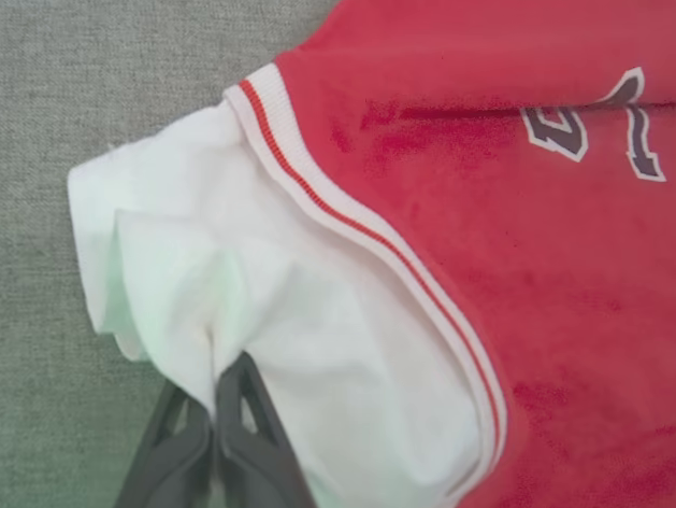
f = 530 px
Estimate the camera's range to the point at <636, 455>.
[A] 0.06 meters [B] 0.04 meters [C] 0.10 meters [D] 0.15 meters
D
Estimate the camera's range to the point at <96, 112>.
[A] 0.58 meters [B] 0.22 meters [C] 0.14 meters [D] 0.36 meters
C
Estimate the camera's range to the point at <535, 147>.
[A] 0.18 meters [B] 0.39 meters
A
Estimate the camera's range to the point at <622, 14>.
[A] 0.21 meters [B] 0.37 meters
A
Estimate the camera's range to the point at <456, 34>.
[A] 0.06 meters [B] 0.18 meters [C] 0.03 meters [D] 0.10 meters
B
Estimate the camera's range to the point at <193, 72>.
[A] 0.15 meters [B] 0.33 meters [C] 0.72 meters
A
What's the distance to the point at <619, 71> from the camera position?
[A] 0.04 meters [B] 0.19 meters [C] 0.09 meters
B
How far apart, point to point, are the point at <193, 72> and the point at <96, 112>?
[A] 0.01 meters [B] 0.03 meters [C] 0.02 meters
B
